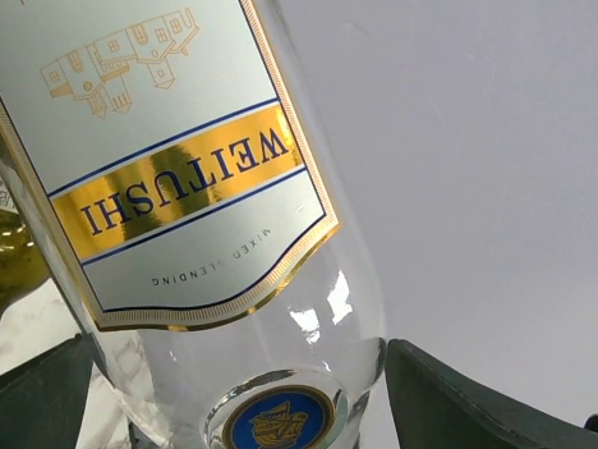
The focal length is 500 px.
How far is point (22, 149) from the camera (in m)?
0.100
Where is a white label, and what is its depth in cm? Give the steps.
Pixel: (132, 86)
Endpoints: (20, 177), (274, 64)
Size in the image = sqrt((274 - 20)**2 + (177 - 64)**2) = 278 px
True size ~ 5.6 cm
Depth = focal length * true size / size in the image = 500 * 5.6 / 278 = 10.1 cm
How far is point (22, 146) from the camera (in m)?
0.099
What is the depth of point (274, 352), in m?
0.116
